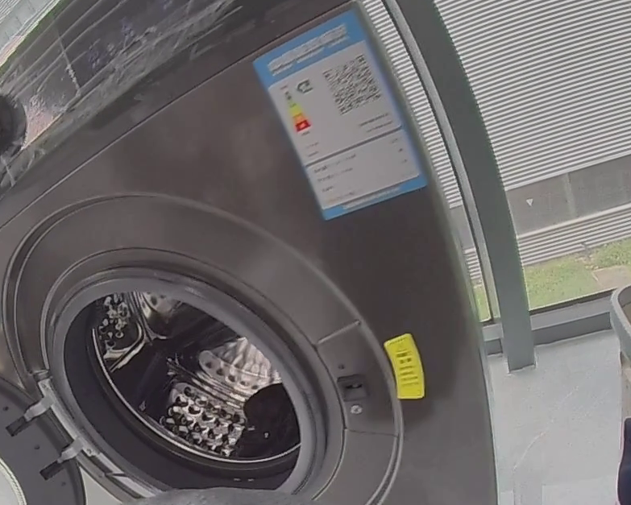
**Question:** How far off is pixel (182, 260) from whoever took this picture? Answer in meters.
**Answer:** Around 0.324 meters

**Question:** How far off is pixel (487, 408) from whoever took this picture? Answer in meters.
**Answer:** Around 0.306 meters

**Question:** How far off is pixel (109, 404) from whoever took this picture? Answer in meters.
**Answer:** Around 0.473 meters

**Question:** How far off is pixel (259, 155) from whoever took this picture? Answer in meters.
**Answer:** Around 0.273 meters

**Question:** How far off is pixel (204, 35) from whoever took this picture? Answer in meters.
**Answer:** Around 0.246 meters

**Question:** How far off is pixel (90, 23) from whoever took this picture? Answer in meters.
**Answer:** Around 0.253 meters

